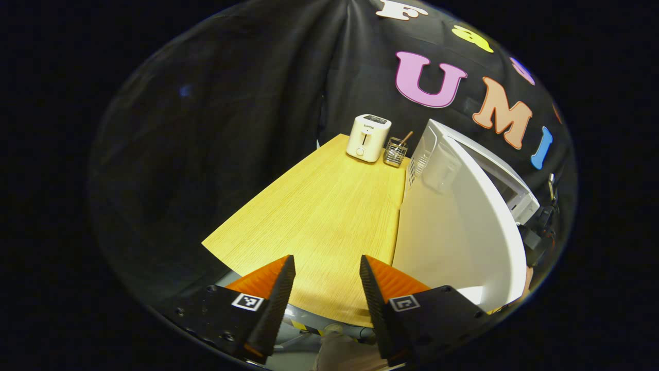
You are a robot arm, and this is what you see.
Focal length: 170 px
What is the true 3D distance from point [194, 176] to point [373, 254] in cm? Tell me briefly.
They're about 50.7 cm apart.
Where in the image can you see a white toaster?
[368, 137]
